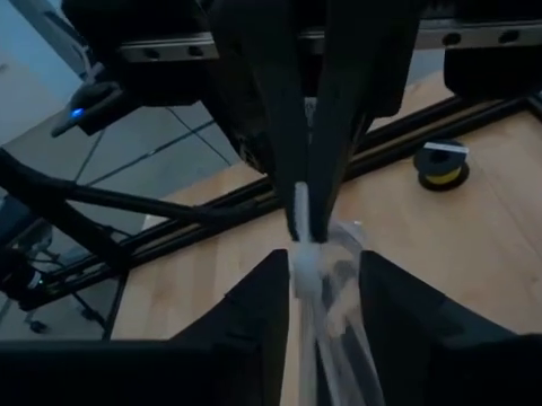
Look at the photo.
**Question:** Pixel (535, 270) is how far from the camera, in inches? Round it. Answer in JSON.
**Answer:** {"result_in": 14}

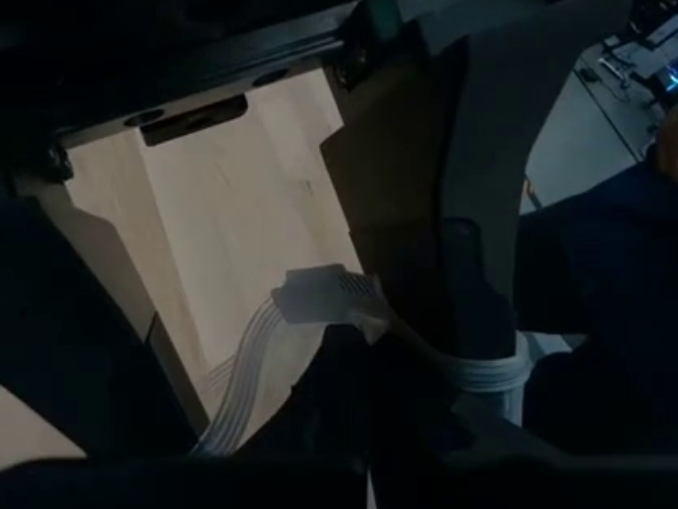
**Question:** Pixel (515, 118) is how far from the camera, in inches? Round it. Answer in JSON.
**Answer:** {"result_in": 3}

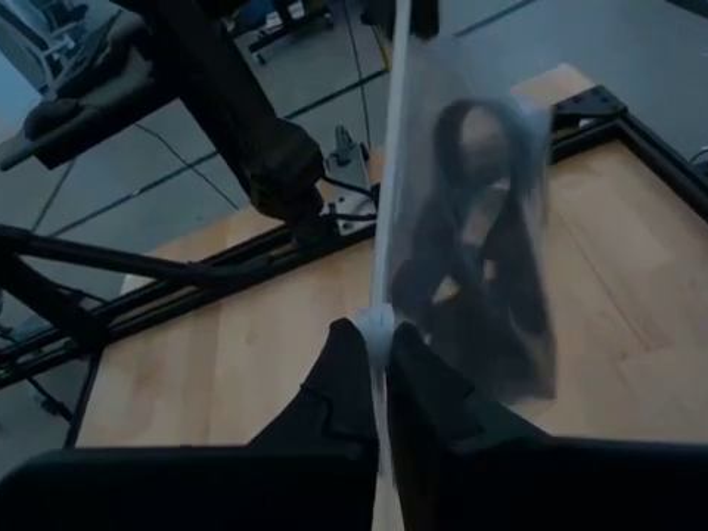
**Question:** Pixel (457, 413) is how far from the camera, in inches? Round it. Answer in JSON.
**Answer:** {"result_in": 3}

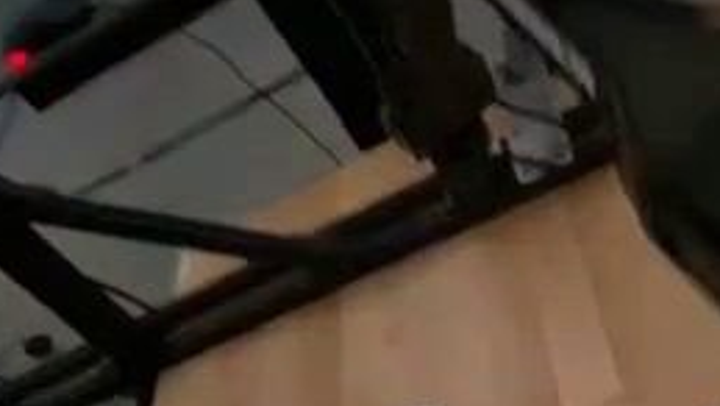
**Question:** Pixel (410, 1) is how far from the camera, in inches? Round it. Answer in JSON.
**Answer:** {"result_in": 22}

